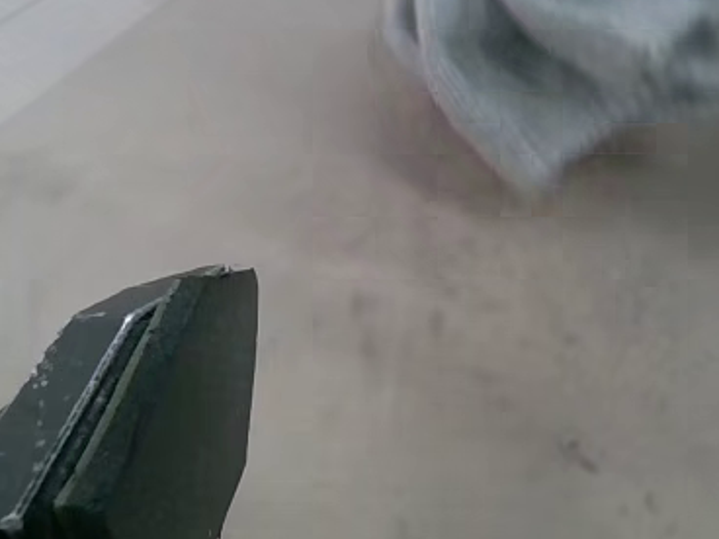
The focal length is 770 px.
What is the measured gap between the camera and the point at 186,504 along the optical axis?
7.4cm

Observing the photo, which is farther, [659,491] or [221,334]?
[659,491]

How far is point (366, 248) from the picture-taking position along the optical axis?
194mm

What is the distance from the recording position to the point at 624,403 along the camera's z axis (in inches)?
6.37

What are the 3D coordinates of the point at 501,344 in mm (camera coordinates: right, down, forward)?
(32, 17, 173)

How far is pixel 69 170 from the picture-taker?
8.39 inches

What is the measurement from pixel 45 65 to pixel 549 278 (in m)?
0.172

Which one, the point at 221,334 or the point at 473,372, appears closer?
the point at 221,334

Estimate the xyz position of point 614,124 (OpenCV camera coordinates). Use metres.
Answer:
(0.067, -0.038, 0.195)

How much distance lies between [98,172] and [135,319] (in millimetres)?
149

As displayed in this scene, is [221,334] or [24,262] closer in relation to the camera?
[221,334]

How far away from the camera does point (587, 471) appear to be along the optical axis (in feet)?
0.494

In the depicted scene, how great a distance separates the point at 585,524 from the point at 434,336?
0.173 ft

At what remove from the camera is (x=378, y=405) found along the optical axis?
0.162m

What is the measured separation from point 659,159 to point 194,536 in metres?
0.190

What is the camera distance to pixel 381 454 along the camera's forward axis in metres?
0.154

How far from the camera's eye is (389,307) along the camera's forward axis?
0.594ft
